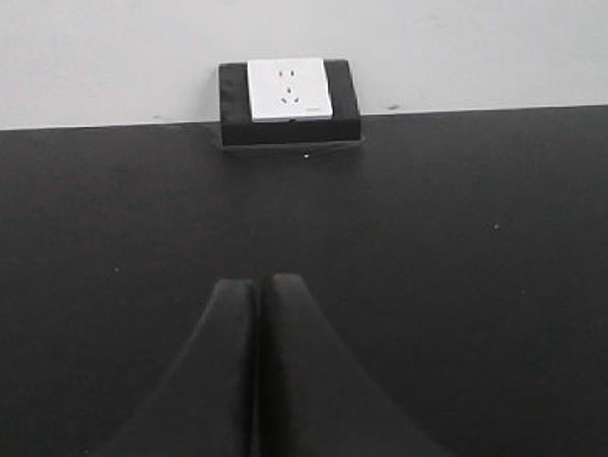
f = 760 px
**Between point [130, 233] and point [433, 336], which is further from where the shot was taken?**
point [130, 233]

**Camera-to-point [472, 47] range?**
0.866 m

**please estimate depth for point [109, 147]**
0.780 m

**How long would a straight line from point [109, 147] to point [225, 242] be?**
0.259 m

